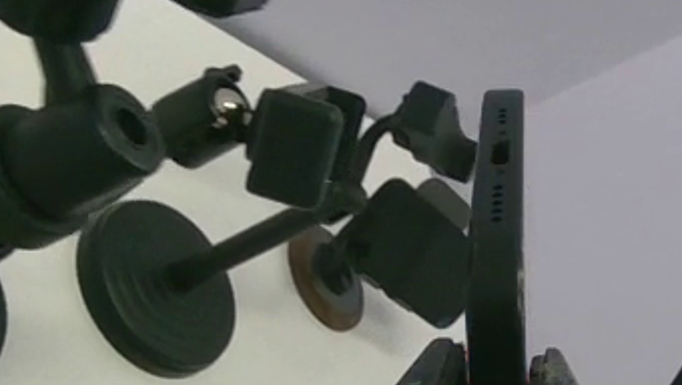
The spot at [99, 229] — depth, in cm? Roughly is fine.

Somewhere near 53 cm.

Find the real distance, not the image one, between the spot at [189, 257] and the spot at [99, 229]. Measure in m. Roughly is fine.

approx 0.05 m

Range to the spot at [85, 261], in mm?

Around 521 mm.

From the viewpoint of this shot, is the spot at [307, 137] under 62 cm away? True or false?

true

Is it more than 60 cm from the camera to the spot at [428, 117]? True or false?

false

